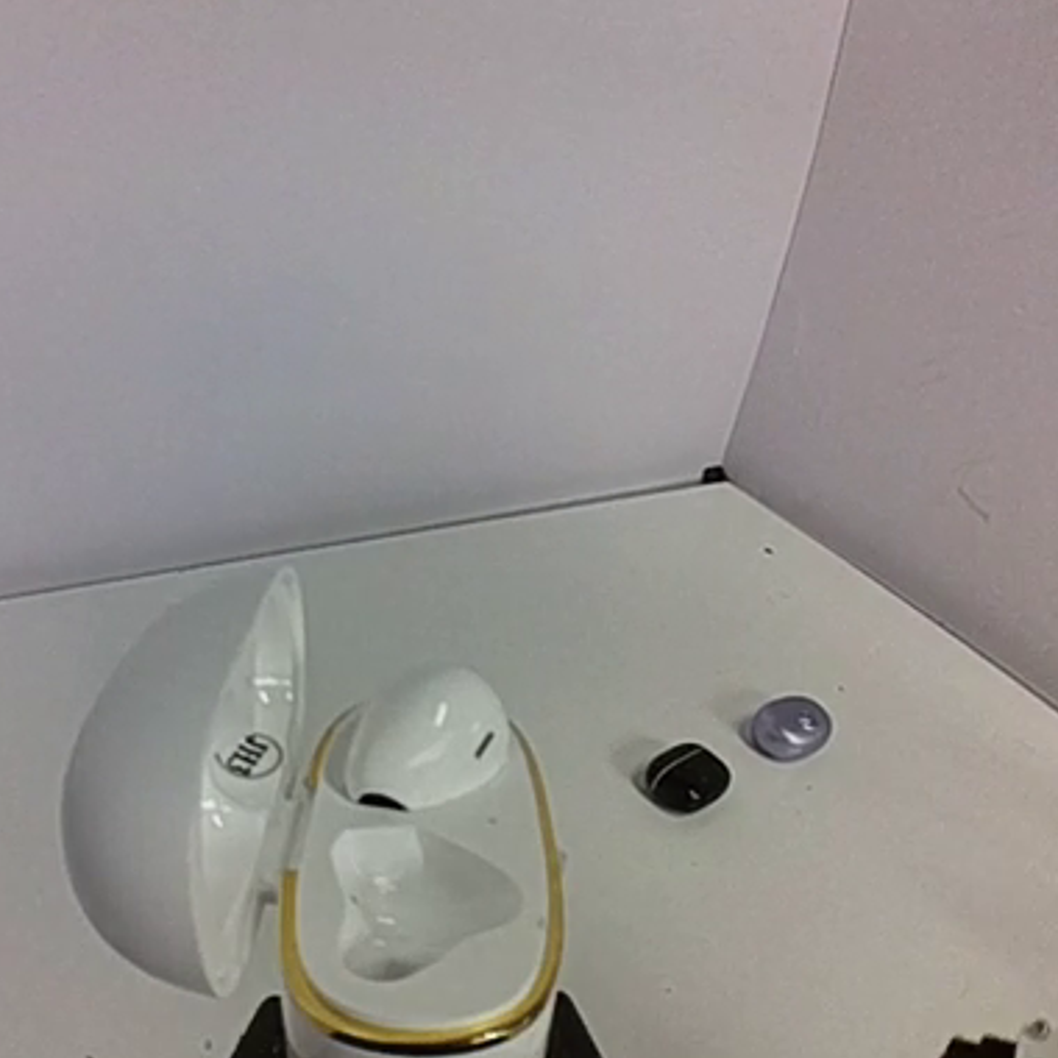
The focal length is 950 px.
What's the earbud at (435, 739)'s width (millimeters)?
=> Somewhere near 15 mm.
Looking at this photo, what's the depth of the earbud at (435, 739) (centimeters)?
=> Roughly 8.7 cm from the viewpoint.
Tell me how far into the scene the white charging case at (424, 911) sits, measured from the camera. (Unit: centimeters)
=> The camera is 7.3 cm from the white charging case at (424, 911).
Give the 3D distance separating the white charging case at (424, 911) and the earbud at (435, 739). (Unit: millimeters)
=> That's roughly 18 mm.
